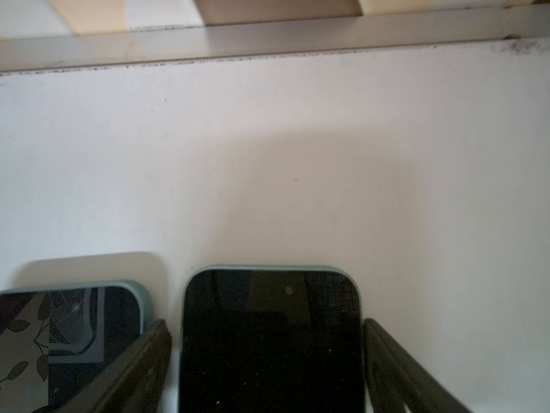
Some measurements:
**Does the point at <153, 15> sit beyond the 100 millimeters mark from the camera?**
Yes.

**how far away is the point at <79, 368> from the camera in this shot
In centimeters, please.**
8.9 centimeters.

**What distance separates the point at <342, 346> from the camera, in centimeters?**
9.2 centimeters.

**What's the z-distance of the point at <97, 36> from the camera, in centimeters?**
13.3 centimeters.

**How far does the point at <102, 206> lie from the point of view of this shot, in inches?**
4.2 inches.

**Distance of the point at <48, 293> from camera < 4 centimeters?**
No.

